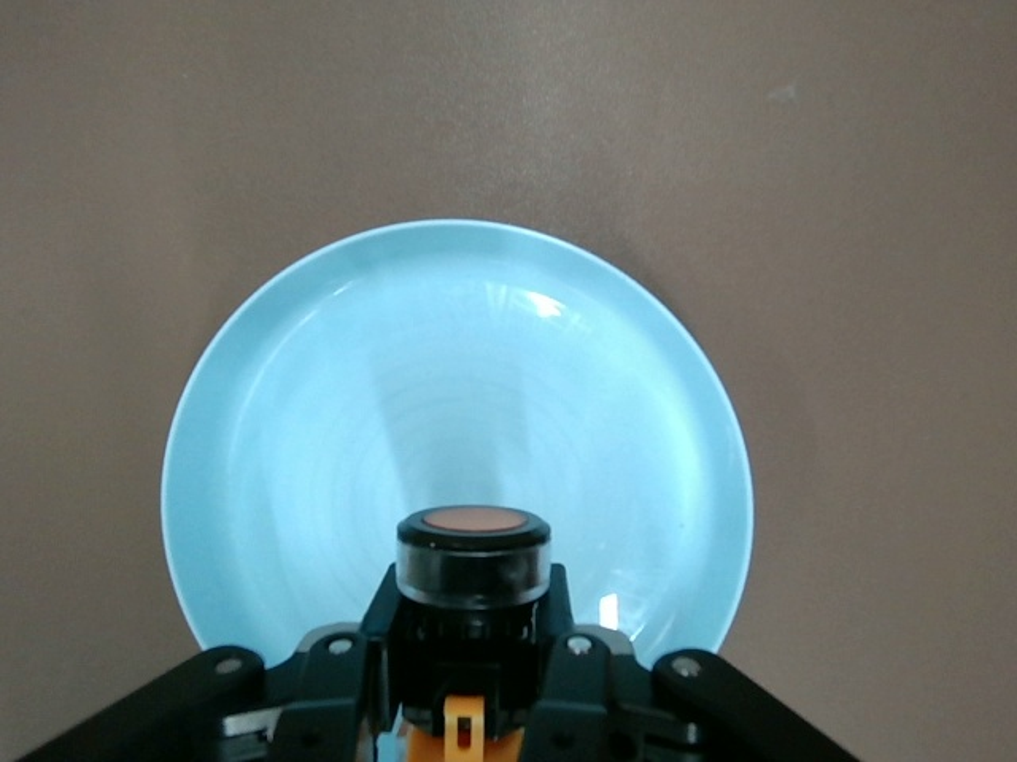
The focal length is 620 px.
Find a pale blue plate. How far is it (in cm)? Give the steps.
Pixel: (429, 364)
Edges: (169, 442), (742, 442)
Apparent size = 742 - 169 = 573 px
Physical size: about 17.8 cm
Distance = focal length * physical size / apparent size = 620 * 17.8 / 573 = 19.3 cm
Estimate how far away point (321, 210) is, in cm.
20.3
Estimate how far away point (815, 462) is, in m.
0.207
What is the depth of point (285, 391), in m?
0.203
